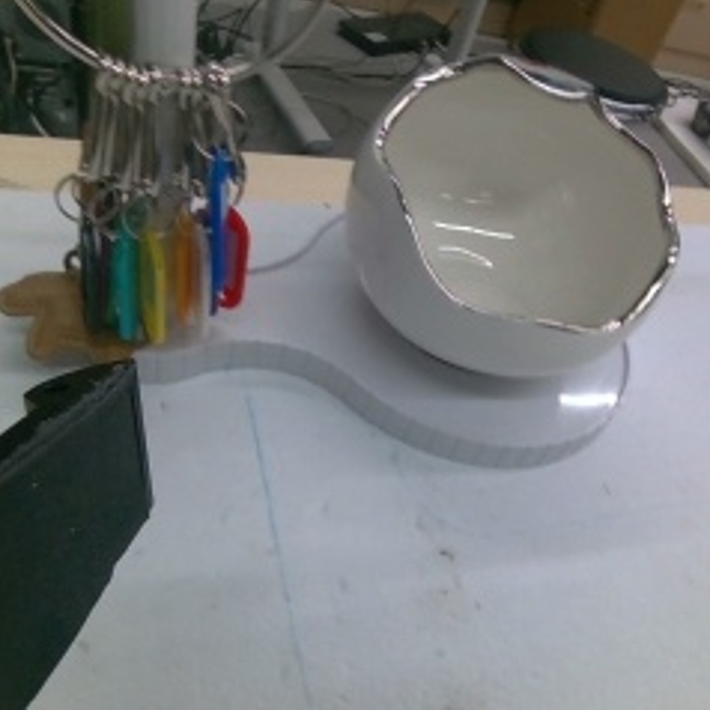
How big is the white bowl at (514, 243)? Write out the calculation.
Actual span ~ 12.6 cm
Edge pixels: (391, 108), (623, 340)
Span in the image = sqrt((623 - 391)**2 + (340 - 108)**2) = 328 px
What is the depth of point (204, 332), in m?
0.248
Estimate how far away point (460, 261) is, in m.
0.312
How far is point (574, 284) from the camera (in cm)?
29.7
